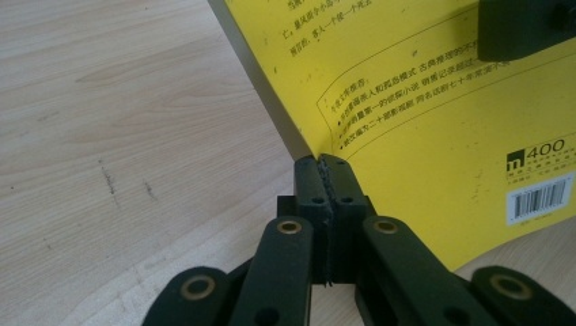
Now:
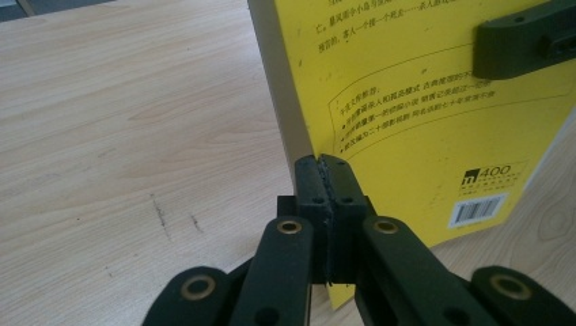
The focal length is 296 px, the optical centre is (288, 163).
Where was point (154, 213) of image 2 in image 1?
[102, 181]
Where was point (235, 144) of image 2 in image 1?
[196, 108]
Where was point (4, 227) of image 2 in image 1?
out of view
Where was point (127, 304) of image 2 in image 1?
[67, 278]
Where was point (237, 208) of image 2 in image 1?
[196, 174]
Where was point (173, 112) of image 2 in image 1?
[127, 74]
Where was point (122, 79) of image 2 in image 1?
[69, 38]
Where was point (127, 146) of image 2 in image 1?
[72, 109]
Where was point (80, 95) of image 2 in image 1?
[18, 54]
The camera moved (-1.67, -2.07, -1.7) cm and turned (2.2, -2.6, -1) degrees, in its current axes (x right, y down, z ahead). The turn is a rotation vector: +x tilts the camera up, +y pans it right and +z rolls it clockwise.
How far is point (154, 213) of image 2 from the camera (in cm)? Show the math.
Match in image 1: (102, 181)
Lens distortion: small
With the camera's turn undone = (102, 181) rotated by (-2.2, 2.6, 1) degrees = (119, 189)
Shift in x = 119 - 154 = -35 px
Pixels from centre = 119 - 288 = -169 px
Depth = (focal length · move right - pixels from centre · move ahead) / shift = (296 · (-1.67) - (-169) · (-1.7)) / (-35) = (-494.32 - 287.3) / (-35) = -781.62 / (-35) = 22.3 cm
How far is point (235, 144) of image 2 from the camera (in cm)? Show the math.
Match in image 1: (196, 108)
Lens distortion: small
With the camera's turn undone = (196, 108) rotated by (-2.2, 2.6, 1) degrees = (212, 119)
Shift in y = 119 - 144 = -25 px
Pixels from centre = 119 - 163 = -44 px
Depth = (focal length · move down - pixels from centre · move ahead) / shift = (296 · (-2.07) - (-44) · (-1.7)) / (-25) = (-612.72 - 74.8) / (-25) = -687.52 / (-25) = 27.5 cm
